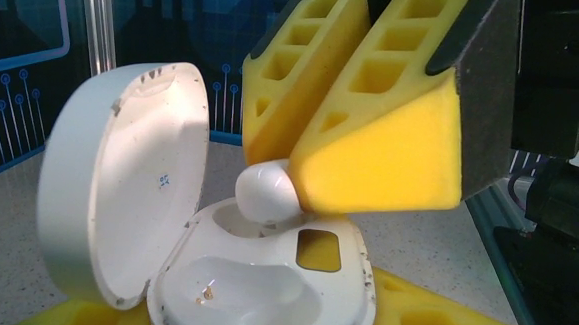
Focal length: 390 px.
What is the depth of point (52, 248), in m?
0.049
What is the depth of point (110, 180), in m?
0.067
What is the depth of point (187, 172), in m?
0.100
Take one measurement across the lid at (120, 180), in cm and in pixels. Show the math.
Actual size ≈ 3.8 cm
Opposite edges: (98, 300), (142, 64)
Size in the image = √((142 − 98)² + (300 − 64)²) = 240 px
